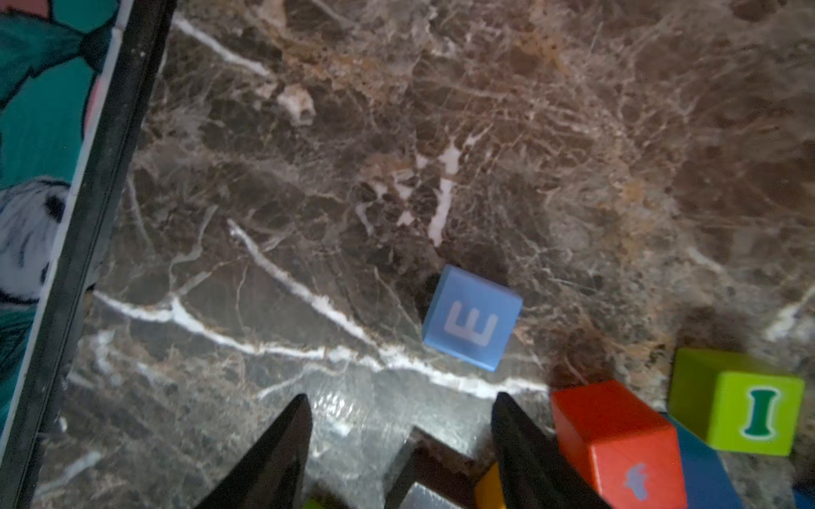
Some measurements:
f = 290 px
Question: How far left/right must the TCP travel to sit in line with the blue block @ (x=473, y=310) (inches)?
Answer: 1.1 inches right

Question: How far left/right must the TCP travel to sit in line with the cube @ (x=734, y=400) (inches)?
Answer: 4.7 inches right

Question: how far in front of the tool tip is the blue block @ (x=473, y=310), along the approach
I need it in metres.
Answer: about 0.024 metres

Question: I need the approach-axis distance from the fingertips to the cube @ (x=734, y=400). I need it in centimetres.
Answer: about 0.5 centimetres

